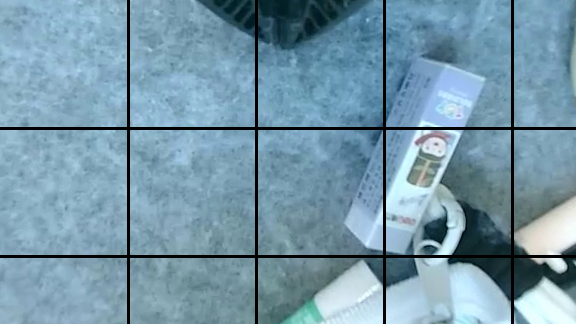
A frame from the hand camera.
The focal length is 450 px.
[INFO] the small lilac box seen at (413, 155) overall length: 59 mm
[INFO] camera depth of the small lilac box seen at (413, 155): 133 mm
